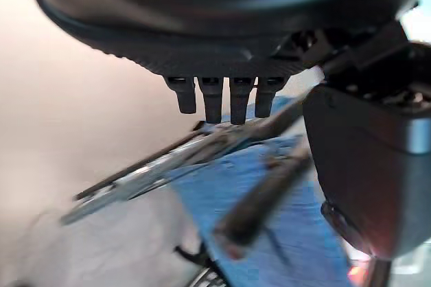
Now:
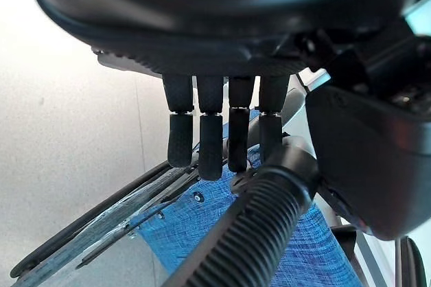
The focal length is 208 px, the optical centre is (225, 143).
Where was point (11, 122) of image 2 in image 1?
[18, 83]
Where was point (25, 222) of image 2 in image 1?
[44, 179]
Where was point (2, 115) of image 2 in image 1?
[9, 76]
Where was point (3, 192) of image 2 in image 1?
[21, 152]
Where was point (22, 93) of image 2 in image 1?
[26, 51]
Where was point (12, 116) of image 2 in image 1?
[18, 76]
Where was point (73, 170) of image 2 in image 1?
[83, 133]
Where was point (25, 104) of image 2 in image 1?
[29, 63]
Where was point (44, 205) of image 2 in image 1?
[59, 165]
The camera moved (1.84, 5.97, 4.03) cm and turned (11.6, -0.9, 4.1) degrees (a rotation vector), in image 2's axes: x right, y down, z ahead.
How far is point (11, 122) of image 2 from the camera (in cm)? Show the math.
Match in image 1: (18, 83)
Lens distortion: small
With the camera's turn undone = (18, 83) rotated by (-11.6, 0.9, -4.1) degrees = (28, 141)
Disparity in y = 141 - 122 = 19 px
Pixels from centre = 141 - 143 = -2 px
Depth = (focal length × move down - pixels from centre × move ahead) / disparity = (208 × 5.97 - (-2) × 4.03) / 19 = (1241.76 - (-8.06)) / 19 = 1249.82 / 19 = 65.8 cm
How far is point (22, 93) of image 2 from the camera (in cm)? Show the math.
Match in image 1: (26, 51)
Lens distortion: small
With the camera's turn undone = (26, 51) rotated by (-11.6, 0.9, -4.1) degrees = (39, 112)
Disparity in y = 112 - 93 = 19 px
Pixels from centre = 112 - 143 = -31 px
Depth = (focal length × move down - pixels from centre × move ahead) / disparity = (208 × 5.97 - (-31) × 4.03) / 19 = (1241.76 - (-124.93)) / 19 = 1366.69 / 19 = 71.9 cm
